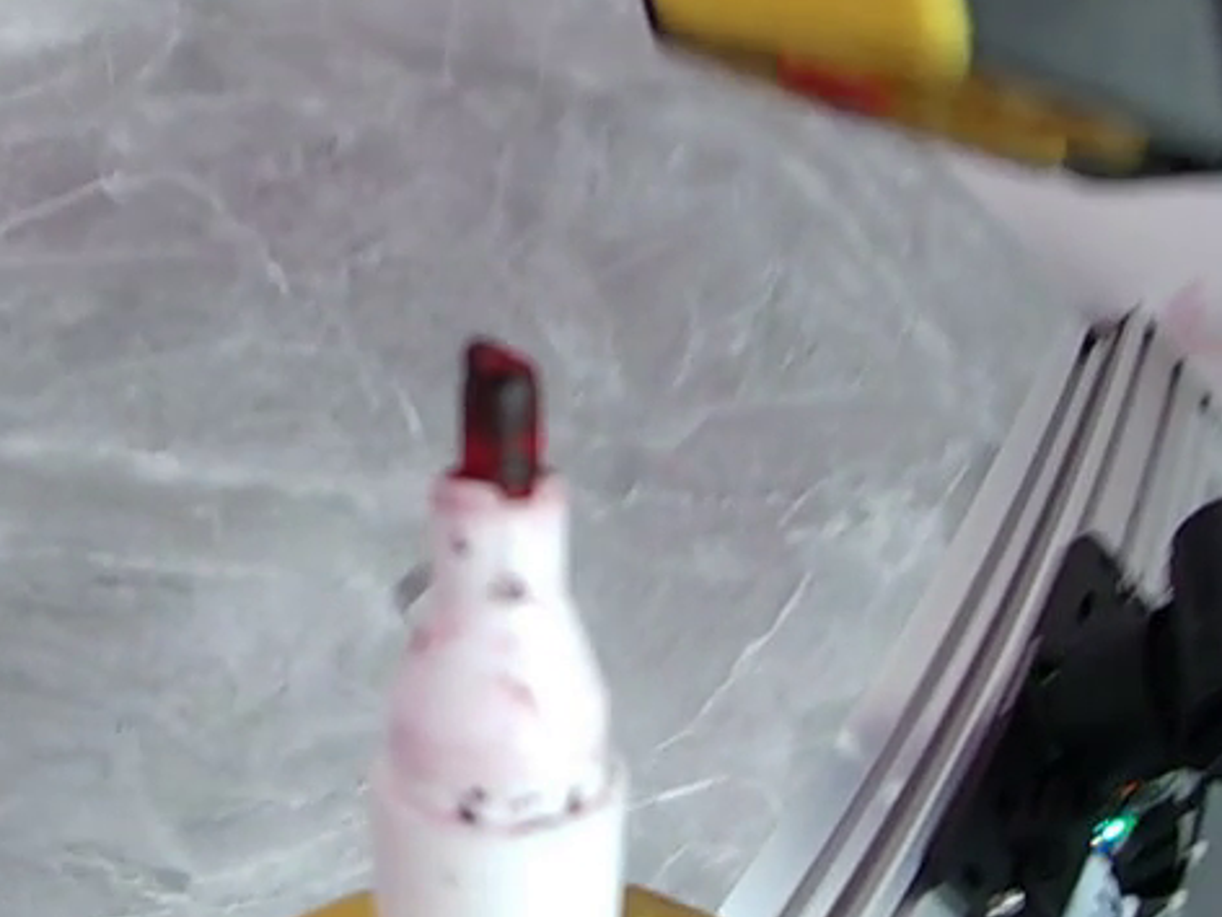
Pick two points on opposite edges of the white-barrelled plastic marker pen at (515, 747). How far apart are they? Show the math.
Physical size ≈ 1.2 cm
Opposite edges: (387, 747), (609, 747)
Apparent size = 609 - 387 = 222 px
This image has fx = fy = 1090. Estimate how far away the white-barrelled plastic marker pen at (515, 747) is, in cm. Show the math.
Depth = focal length · physical size / apparent size = 1090 · 1.2 / 222 = 5.9 cm
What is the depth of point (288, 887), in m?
0.248
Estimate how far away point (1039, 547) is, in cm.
42.7
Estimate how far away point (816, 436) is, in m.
0.399
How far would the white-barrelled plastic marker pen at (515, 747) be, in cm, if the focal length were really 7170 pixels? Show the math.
Depth = focal length · physical size / apparent size = 7170 · 1.2 / 222 = 38.8 cm
